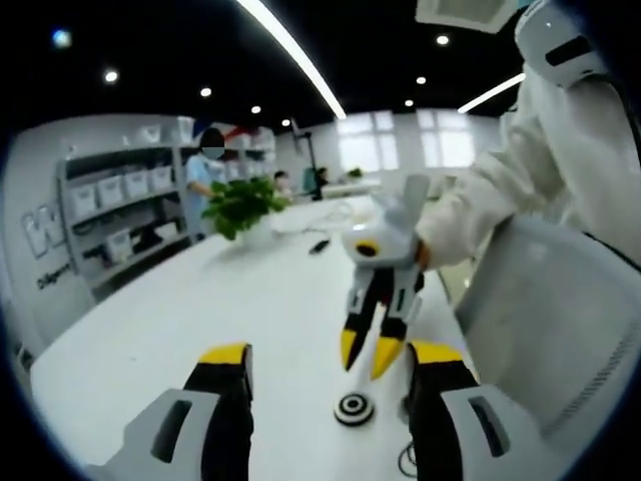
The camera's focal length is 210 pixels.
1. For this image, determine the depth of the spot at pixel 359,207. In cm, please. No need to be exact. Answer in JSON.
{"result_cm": 131}
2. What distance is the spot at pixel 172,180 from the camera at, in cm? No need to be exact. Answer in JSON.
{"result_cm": 192}
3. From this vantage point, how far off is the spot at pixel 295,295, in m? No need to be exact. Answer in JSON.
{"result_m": 0.45}
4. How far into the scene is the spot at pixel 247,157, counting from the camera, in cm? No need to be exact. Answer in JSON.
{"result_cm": 366}
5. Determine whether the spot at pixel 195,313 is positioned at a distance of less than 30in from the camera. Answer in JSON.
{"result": true}
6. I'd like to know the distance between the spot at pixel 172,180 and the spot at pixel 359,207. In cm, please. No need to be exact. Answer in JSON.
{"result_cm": 213}
